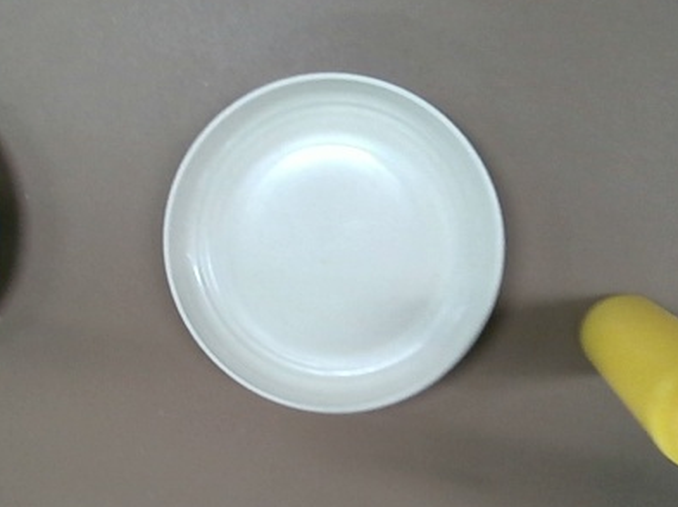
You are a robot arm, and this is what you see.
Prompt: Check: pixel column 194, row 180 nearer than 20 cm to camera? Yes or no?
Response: No

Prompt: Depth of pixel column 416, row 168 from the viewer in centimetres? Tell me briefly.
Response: 39.4 cm, roughly.

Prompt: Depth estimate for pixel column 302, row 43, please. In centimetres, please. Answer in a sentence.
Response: I'd estimate 40.2 cm.

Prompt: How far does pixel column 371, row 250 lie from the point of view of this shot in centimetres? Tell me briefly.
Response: 40.7 cm, roughly.

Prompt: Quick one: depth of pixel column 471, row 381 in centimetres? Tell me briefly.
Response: Approximately 41.6 cm.

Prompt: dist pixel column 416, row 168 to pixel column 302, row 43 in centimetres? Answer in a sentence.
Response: It's about 9.9 cm.

